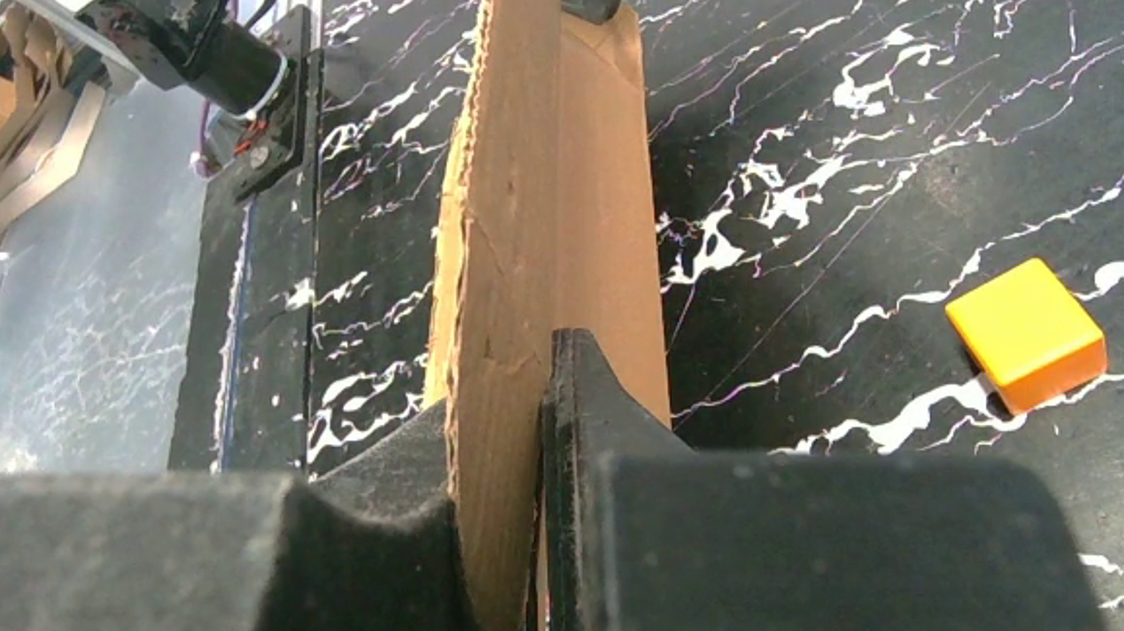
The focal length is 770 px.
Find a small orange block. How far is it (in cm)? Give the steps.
Location: (1033, 338)
Edges: (996, 279), (1067, 390)
Apparent size = √((1067 − 996)² + (390 − 279)²) = 132 px
Actual size ≈ 3.7 cm
Distance = focal length × actual size / apparent size = 770 × 3.7 / 132 = 21.6 cm
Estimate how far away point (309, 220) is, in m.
0.506
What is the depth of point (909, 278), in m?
0.259
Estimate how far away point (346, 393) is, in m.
0.401
